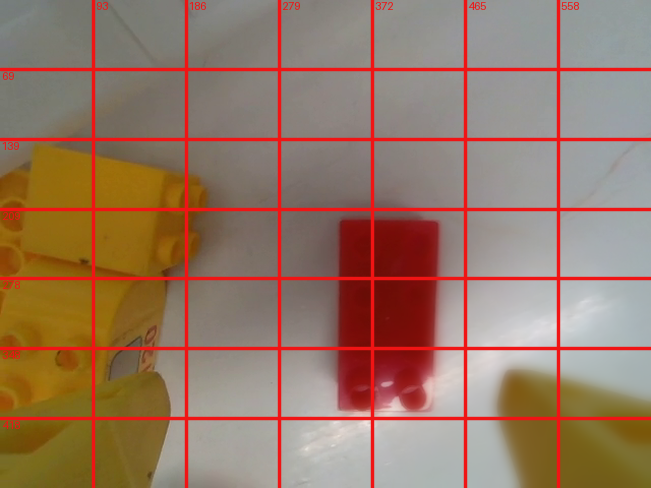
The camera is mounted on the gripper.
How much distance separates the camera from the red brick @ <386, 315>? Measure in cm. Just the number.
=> 13
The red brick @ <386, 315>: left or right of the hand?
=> right
